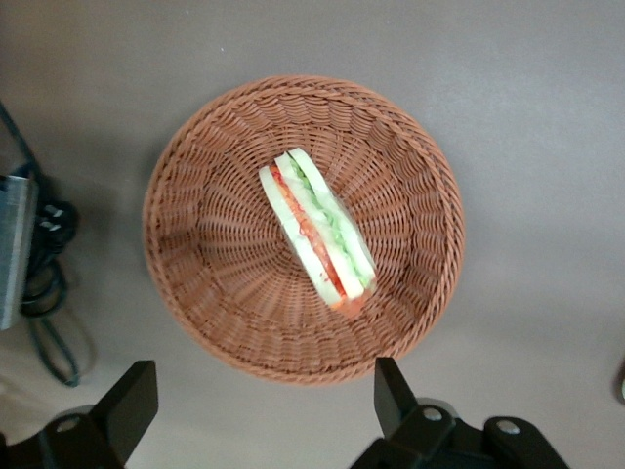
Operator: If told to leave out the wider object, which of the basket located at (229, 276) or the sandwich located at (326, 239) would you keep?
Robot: the sandwich
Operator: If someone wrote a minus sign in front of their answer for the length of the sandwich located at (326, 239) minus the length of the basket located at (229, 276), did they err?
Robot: no
